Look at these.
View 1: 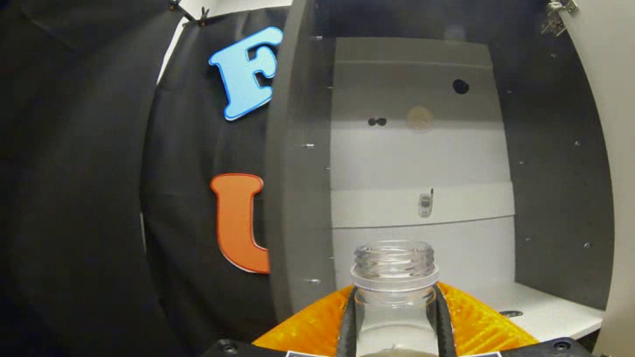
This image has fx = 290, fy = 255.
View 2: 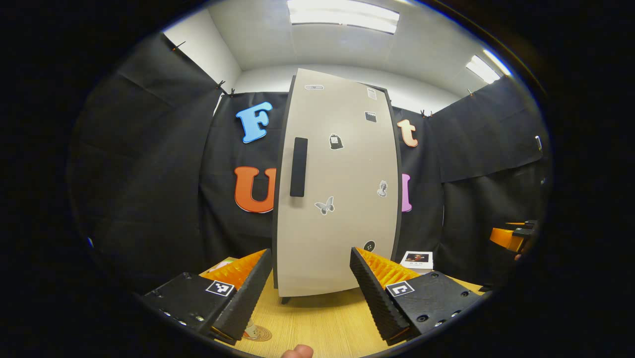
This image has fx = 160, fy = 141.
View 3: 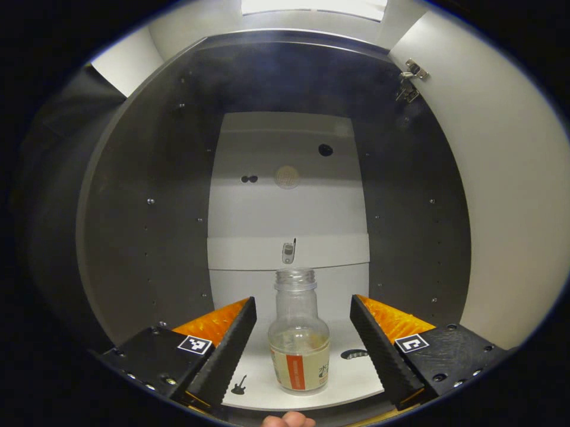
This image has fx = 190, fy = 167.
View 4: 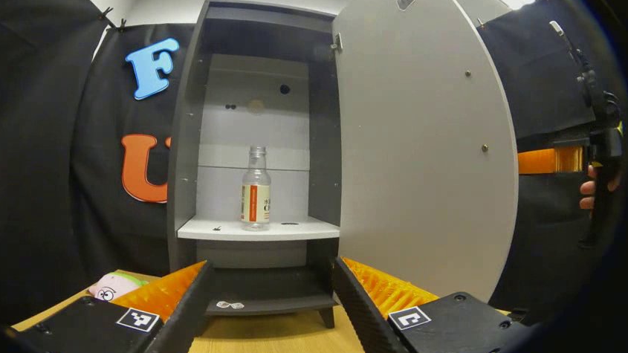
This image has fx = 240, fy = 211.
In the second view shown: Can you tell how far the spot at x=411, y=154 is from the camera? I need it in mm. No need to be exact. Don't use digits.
one thousand sixty-six millimetres
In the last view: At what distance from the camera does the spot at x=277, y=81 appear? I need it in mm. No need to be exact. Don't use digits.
seven hundred forty-six millimetres
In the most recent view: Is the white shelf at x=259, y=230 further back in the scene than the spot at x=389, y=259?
yes
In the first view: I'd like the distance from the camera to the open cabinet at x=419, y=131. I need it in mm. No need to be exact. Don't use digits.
four hundred seventy-six millimetres
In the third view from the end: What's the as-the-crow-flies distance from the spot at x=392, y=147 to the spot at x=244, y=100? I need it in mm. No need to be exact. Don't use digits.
one thousand one hundred twenty-five millimetres
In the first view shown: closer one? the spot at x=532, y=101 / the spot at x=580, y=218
the spot at x=580, y=218
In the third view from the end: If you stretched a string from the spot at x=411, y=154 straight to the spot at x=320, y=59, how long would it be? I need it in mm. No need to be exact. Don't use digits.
one thousand nine hundred five millimetres
